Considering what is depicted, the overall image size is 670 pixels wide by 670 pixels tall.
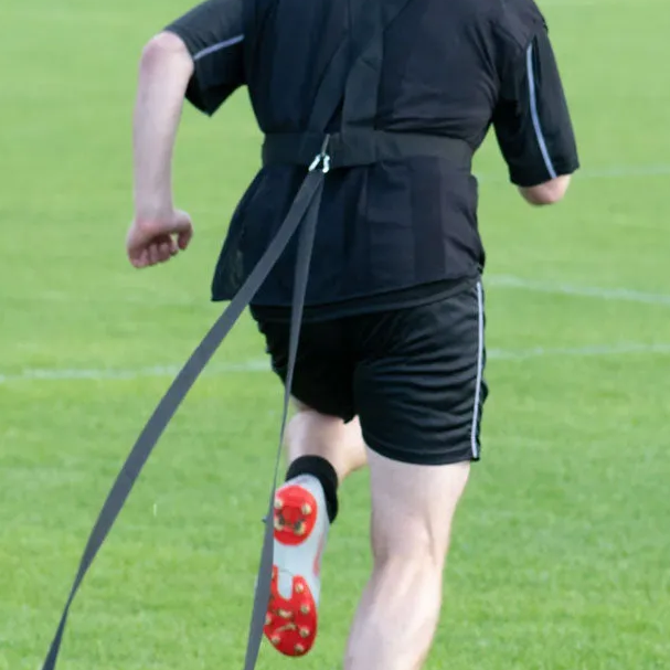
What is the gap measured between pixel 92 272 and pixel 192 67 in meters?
17.5

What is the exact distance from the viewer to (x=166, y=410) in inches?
361

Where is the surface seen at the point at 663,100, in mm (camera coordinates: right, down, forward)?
(2713, -1930, 46419)

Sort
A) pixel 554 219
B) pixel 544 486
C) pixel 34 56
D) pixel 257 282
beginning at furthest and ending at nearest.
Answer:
pixel 34 56, pixel 554 219, pixel 544 486, pixel 257 282

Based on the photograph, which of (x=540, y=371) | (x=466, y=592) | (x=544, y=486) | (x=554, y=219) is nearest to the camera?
(x=466, y=592)

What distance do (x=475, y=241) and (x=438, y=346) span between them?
0.86 feet

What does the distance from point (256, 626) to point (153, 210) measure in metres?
1.62

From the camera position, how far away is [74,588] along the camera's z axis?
29.3 feet

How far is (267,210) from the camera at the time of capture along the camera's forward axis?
11.1m

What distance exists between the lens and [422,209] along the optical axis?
11.0 metres

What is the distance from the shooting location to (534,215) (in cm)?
3342

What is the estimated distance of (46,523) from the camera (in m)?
17.3

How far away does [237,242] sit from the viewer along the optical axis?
36.7 feet

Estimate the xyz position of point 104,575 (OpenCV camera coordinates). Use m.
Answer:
(-0.65, 0.68, 15.89)

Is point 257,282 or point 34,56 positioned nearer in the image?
point 257,282

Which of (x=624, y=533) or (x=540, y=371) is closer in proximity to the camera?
(x=624, y=533)

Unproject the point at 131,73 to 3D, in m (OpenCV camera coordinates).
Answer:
(-1.84, -2.37, 50.77)

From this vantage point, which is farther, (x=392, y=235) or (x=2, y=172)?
(x=2, y=172)

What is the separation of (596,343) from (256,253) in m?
13.2

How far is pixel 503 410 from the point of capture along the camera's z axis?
21157 millimetres

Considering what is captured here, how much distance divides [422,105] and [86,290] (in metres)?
16.1

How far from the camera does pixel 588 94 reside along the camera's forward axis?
155ft

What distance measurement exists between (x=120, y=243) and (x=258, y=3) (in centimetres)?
1924
